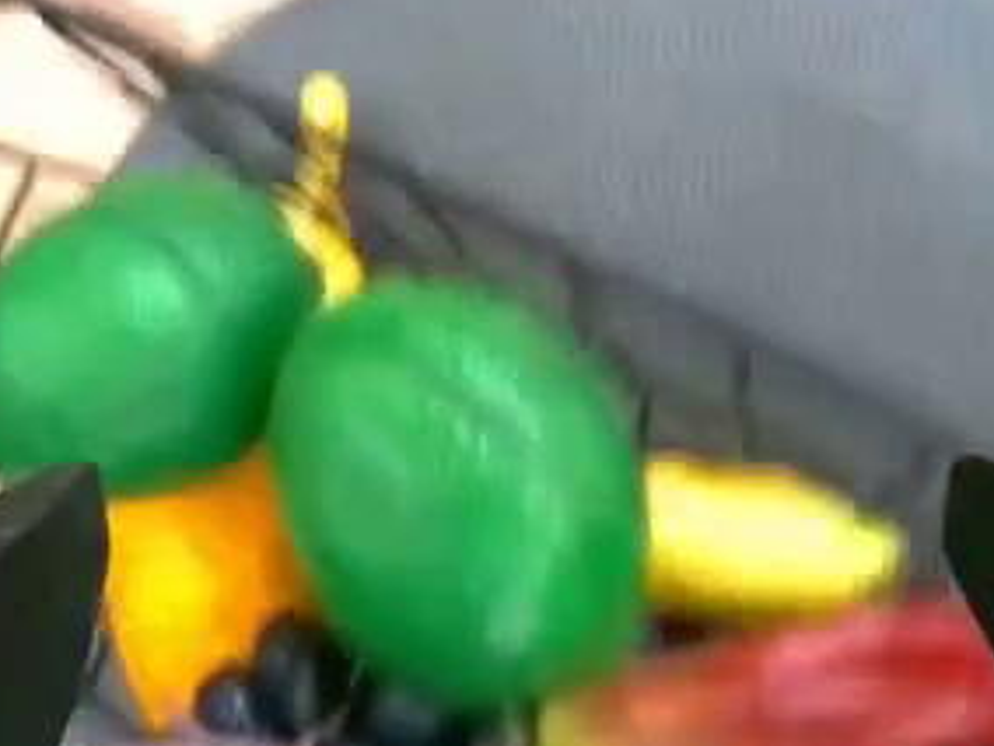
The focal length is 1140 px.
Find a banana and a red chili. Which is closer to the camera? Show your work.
Banana: pixel (757, 537), depth ≈ 23.7 cm
Red chili: pixel (792, 709), depth ≈ 19.9 cm
Compare the depths: 19.9 < 23.7
Closer: red chili
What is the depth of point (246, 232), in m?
0.24
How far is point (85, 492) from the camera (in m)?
0.10
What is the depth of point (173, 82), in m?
0.35
